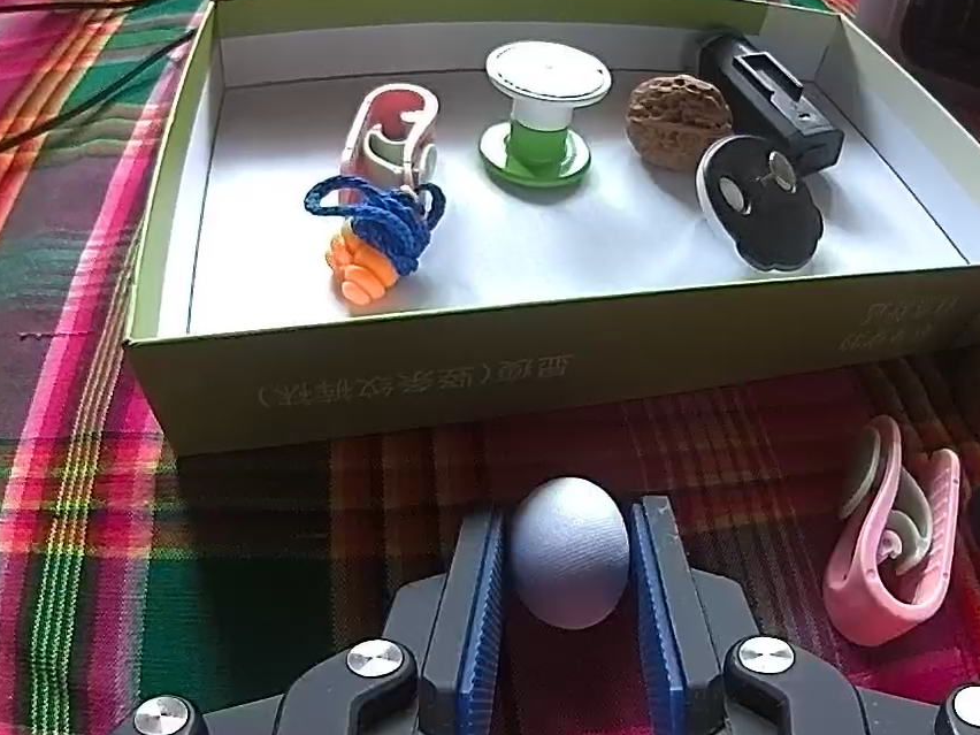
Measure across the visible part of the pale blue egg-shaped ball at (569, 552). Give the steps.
Physical size ≈ 2.5 cm
Opposite edges: (555, 480), (584, 628)
Size in pixels = sqrt((584 - 555)^2 + (628 - 480)^2) = 151 px
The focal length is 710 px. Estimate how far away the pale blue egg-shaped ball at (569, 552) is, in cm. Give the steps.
Distance = focal length * physical size / size in pixels = 710 * 2.5 / 151 = 11.8 cm
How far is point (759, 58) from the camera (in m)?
0.236
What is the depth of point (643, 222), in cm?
19.8
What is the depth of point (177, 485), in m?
0.125
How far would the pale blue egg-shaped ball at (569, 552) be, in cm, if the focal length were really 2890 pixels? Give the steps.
Distance = focal length * physical size / size in pixels = 2890 * 2.5 / 151 = 47.8 cm
